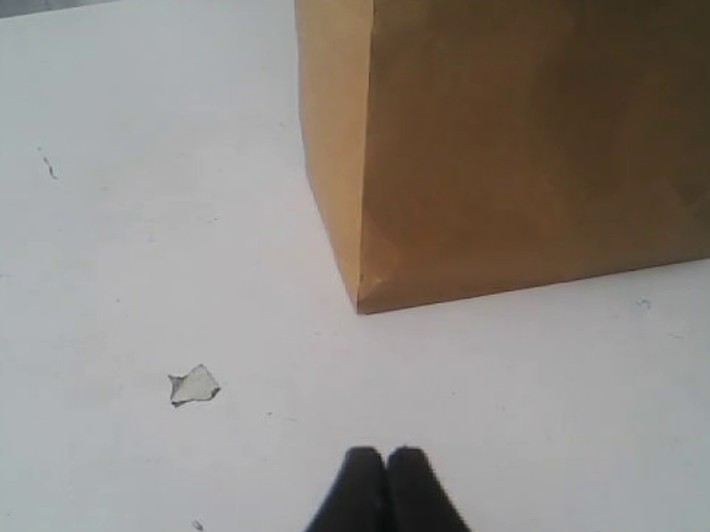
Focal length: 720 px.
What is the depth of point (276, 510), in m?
0.262
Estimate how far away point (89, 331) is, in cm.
33.0
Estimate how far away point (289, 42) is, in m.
0.585
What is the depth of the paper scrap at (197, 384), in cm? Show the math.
Physical span: about 1.9 cm
Edge pixels: (170, 394), (214, 379)
Apparent span = sqrt((214 - 170)^2 + (394 - 379)^2) = 46 px
Distance = focal length * physical span / apparent span = 720 * 1.9 / 46 = 29.7 cm
